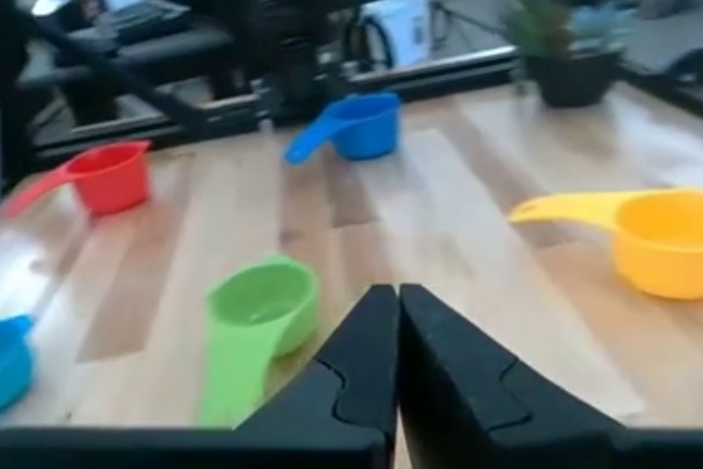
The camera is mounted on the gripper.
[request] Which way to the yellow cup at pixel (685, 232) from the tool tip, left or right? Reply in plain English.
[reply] In this image, the yellow cup at pixel (685, 232) sits on the gripper's right.
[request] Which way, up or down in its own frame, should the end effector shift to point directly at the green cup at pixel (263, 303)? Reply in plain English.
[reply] In the tool frame, the vertical direction toward the green cup at pixel (263, 303) is down.
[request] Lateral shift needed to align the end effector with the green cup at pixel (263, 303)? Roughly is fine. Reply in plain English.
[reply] The off-center distance of the green cup at pixel (263, 303) from the gripper centerline is 6 centimetres left.
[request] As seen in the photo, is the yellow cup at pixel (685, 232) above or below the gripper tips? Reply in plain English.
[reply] The yellow cup at pixel (685, 232) appears above the gripper tips in the photo.
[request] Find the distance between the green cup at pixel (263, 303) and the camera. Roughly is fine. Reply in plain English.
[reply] The image puts the green cup at pixel (263, 303) at a depth of 38 centimetres.
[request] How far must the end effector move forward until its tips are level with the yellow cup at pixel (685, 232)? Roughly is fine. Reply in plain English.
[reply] The forward distance from the fingertips along the tool axis to the yellow cup at pixel (685, 232) is 24 centimetres.
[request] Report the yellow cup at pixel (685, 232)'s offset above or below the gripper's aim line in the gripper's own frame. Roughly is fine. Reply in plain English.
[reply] The up/down move of the end effector in its own frame that lines it up with the yellow cup at pixel (685, 232) is 8 centimetres down.
